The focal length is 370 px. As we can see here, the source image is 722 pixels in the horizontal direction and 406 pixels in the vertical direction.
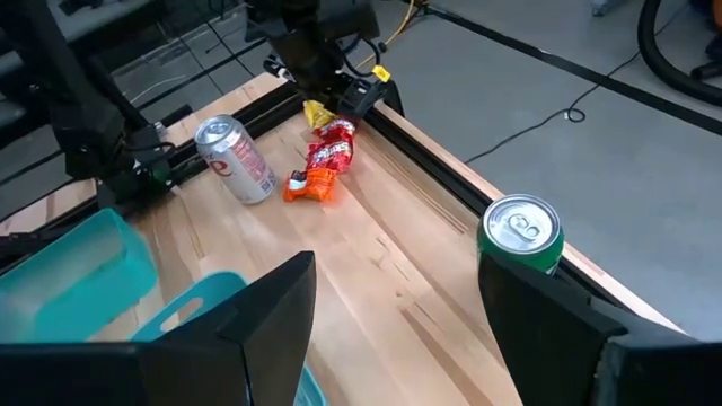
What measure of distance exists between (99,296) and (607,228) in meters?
1.44

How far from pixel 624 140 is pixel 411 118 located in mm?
926

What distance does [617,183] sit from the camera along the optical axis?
54.08 inches

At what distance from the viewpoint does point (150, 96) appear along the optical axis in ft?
8.81

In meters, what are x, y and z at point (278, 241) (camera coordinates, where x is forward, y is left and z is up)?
(0.484, 0.119, -0.051)

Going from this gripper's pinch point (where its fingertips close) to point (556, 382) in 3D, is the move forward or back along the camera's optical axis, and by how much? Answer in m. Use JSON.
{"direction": "back", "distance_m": 0.039}

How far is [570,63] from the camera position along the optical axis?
1834mm

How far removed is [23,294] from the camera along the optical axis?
0.49 meters

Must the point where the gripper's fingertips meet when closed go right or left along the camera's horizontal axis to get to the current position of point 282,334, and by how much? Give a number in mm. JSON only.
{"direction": "left", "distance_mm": 28}

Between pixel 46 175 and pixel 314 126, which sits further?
pixel 46 175

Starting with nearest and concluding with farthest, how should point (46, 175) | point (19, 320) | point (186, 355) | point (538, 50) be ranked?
point (186, 355) → point (19, 320) → point (538, 50) → point (46, 175)

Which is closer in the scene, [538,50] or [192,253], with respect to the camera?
[192,253]

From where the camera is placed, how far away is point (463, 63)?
204.0 cm

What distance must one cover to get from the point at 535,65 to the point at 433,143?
1706 millimetres

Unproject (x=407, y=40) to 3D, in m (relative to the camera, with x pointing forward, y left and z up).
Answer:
(2.324, -0.254, 1.040)

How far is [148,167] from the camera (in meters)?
0.58

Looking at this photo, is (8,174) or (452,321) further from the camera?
(8,174)

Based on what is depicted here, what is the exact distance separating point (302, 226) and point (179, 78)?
110.36 inches

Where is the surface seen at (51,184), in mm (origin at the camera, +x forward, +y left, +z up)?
(2290, 2006, 118)

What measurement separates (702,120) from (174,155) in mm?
1875

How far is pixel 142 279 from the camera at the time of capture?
46.9 cm

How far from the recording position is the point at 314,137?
0.59 m

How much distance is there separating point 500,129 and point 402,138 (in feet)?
4.26

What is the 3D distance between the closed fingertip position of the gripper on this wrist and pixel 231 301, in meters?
0.05

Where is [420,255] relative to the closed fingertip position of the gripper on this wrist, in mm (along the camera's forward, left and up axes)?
(311, -50, -42)

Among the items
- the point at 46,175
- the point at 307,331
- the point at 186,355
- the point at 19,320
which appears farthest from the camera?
the point at 46,175

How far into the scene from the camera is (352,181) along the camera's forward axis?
516mm
